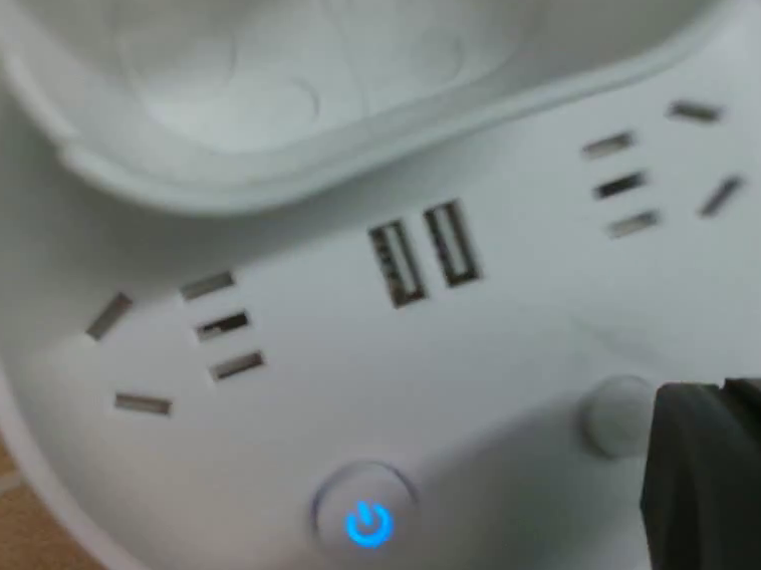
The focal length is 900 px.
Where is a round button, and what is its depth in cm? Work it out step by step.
Position in the image: (366, 506)
Edges: (314, 513), (416, 507)
Size in the image = √((416 - 314)² + (513 - 507)²) = 102 px
Real size ≈ 1.5 cm
Distance = focal length × real size / size in the image = 900 × 1.5 / 102 = 13.2 cm
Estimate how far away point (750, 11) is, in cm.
13.9
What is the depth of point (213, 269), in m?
0.13
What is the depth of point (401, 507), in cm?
13.4
